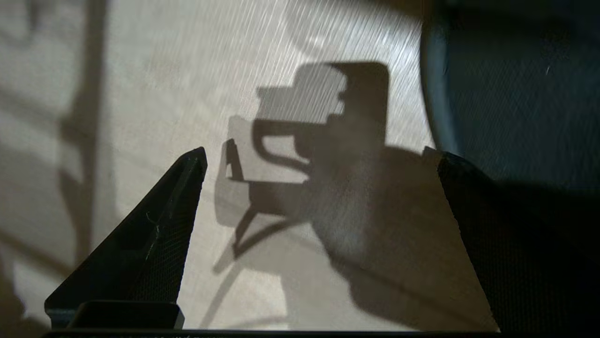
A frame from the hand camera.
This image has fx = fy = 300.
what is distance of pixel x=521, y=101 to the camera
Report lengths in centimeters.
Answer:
About 12.1 cm
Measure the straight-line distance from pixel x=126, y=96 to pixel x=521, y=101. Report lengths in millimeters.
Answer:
About 191 mm
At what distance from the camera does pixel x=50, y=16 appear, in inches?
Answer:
About 6.3 in
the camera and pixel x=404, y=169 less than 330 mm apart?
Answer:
Yes
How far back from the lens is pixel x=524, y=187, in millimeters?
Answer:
About 132 mm
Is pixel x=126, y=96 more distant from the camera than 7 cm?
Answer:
Yes
